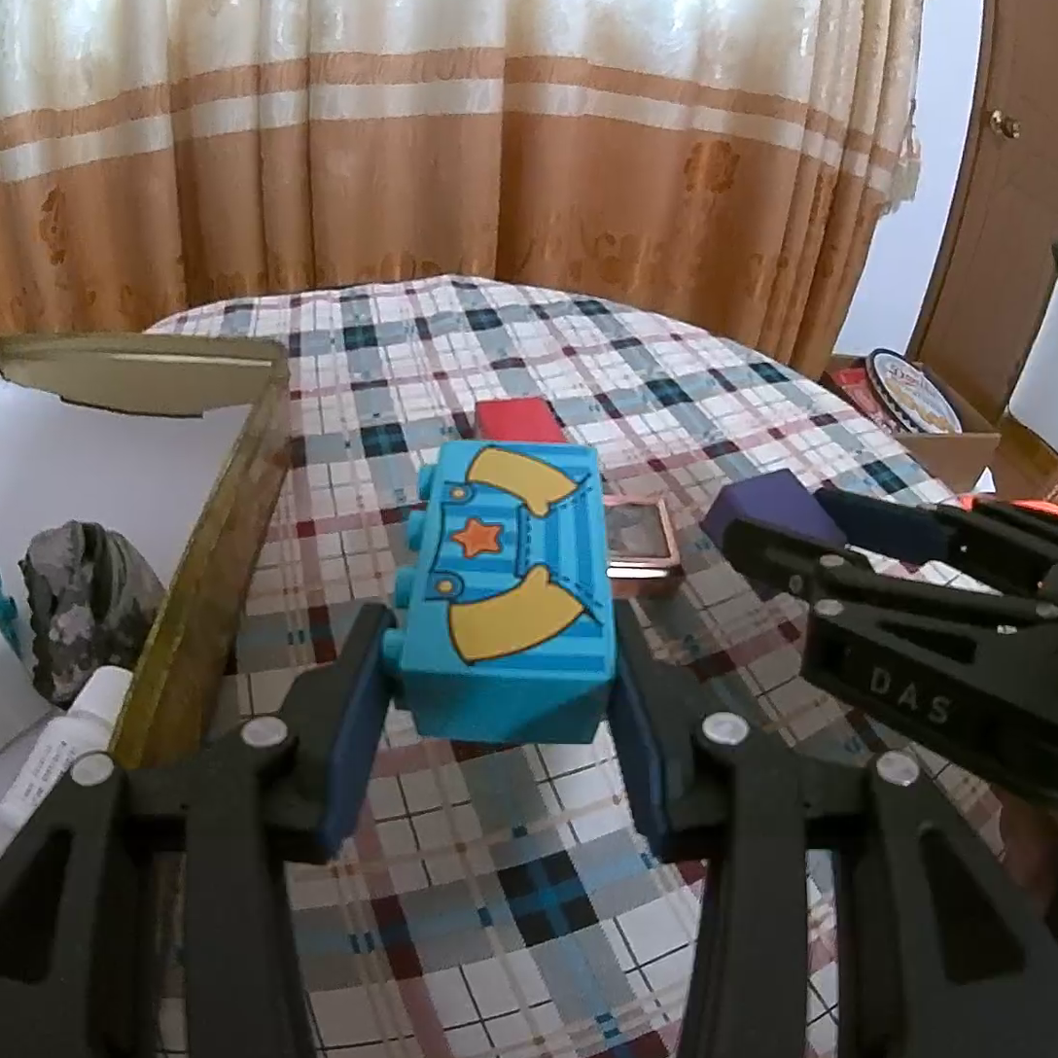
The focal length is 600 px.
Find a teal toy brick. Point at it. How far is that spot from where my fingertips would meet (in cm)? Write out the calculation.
Where the fingertips would meet: pixel (492, 621), depth ≈ 13.1 cm
Teal toy brick: pixel (503, 647), depth ≈ 10.1 cm
Ahead = object depth - fingertip depth = 10.1 - 13.1 = -3.0 cm
Right of the fingertips ≈ 0.2 cm
Down from the fingertips ≈ -0.3 cm
Straight-line distance = √(ahead² + right² + down²) = √((-3.0)² + 0.2² + (-0.3)²) = 3.0 cm
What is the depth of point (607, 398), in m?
0.33
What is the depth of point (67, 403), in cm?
26.1
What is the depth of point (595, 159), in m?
0.63
